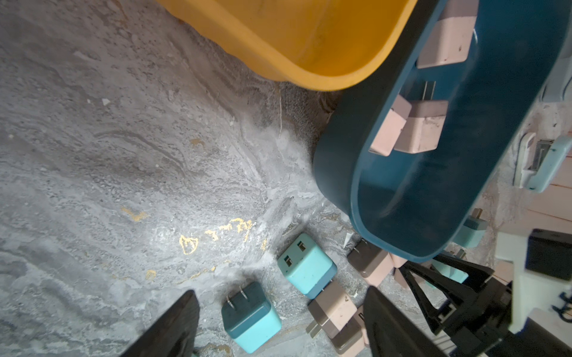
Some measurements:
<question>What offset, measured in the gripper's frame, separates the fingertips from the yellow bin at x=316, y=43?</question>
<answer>3 cm right; 11 cm up; 11 cm forward</answer>
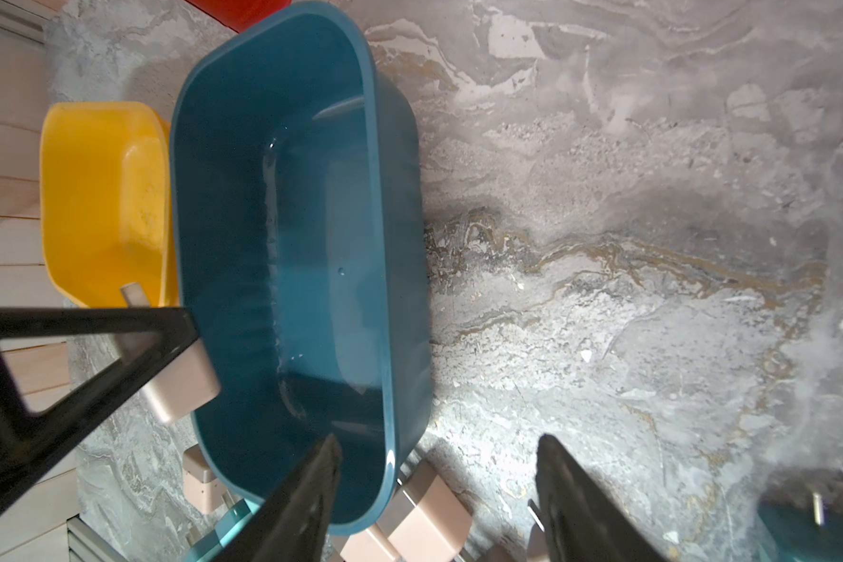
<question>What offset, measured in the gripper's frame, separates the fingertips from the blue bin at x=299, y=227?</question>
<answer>11 cm left; 1 cm up; 17 cm forward</answer>
